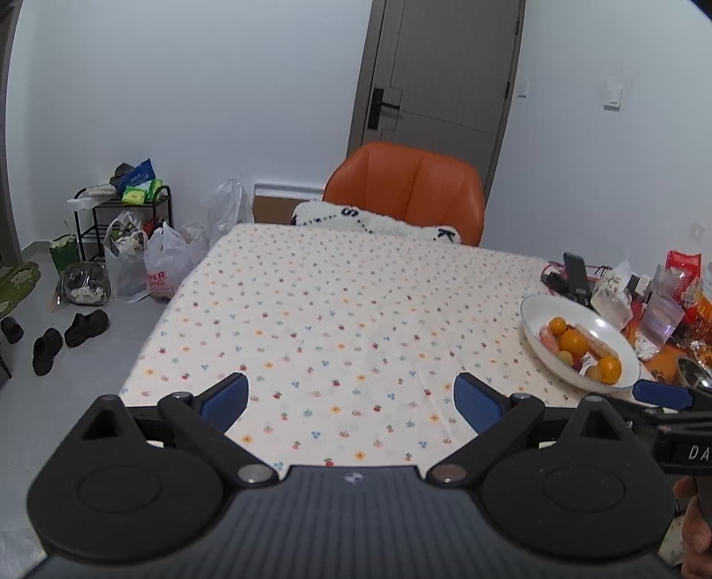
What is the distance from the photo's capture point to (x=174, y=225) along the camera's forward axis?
1.760m

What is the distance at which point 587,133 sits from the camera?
0.990 metres

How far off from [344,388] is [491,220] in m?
1.790

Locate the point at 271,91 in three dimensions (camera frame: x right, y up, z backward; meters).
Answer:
(-0.430, 1.076, -1.451)

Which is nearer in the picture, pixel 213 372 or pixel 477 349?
pixel 213 372

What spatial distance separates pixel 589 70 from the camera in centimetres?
87.7

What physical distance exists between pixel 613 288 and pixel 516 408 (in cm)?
57.7

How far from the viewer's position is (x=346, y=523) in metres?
0.046

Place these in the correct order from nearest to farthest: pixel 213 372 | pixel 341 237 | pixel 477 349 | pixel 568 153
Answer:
pixel 213 372
pixel 477 349
pixel 341 237
pixel 568 153

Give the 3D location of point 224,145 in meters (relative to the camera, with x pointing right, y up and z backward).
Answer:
(-0.704, 0.829, -1.570)

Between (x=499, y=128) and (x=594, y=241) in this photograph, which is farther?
(x=499, y=128)

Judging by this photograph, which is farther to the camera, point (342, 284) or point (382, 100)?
point (382, 100)

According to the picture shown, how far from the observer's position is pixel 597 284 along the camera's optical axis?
1.759ft

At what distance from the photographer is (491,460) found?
63mm

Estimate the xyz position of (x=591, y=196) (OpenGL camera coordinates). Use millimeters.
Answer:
(941, 403, -1020)

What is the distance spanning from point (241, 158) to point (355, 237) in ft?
4.401

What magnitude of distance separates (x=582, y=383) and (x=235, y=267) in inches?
18.84

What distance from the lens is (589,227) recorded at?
1039 millimetres

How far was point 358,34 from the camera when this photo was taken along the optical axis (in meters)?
1.319

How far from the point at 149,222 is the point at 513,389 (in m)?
1.846

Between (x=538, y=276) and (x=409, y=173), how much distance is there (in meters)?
0.514

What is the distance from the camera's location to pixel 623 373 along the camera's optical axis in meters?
0.333

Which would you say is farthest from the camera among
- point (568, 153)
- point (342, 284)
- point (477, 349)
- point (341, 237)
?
point (568, 153)
